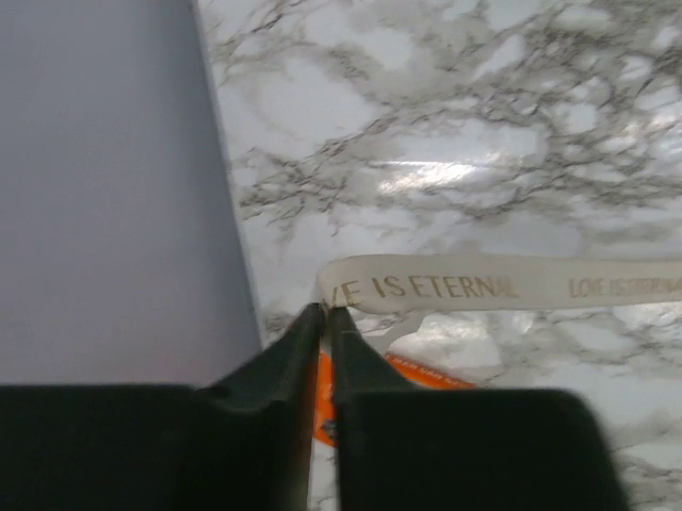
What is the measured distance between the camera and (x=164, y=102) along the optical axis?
36.1 centimetres

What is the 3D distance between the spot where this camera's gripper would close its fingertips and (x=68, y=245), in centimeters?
20.6

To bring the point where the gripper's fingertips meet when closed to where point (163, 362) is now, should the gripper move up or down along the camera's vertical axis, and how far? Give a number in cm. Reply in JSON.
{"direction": "down", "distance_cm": 6.0}

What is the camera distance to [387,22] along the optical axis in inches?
13.01

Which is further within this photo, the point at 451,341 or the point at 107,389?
the point at 451,341

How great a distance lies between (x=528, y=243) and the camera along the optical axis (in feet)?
1.07

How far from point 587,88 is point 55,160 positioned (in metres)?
0.36

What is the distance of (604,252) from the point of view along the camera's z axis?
31.1 centimetres

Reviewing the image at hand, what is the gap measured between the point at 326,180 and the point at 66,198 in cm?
19.5

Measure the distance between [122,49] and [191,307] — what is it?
0.701 feet

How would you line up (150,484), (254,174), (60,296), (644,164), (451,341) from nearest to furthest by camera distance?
(150,484)
(60,296)
(644,164)
(451,341)
(254,174)

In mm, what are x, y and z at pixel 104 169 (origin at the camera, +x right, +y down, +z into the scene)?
(-170, -65, 295)

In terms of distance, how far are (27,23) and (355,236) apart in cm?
26.7

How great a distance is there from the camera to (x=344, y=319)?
0.12 metres

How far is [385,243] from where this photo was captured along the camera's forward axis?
1.189 feet

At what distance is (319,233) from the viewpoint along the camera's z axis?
0.38 metres

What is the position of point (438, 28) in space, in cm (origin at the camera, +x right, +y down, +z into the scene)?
(7.3, -18.0, 32.0)

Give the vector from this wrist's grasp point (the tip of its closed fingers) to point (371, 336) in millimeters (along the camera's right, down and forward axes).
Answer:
(31, 51, 231)

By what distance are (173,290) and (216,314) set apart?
5.5cm

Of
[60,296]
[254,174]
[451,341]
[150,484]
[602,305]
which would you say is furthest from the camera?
[254,174]

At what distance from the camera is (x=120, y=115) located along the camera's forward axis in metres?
0.32

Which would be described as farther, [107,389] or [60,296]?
[60,296]

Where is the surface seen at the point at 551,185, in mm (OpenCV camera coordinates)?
(158, -57, 315)

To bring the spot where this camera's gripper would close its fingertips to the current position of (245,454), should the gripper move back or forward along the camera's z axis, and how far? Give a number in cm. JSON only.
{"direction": "back", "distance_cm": 10.4}

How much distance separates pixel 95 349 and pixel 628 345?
0.38 metres

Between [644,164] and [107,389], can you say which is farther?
[644,164]

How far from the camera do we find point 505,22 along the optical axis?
1.003ft
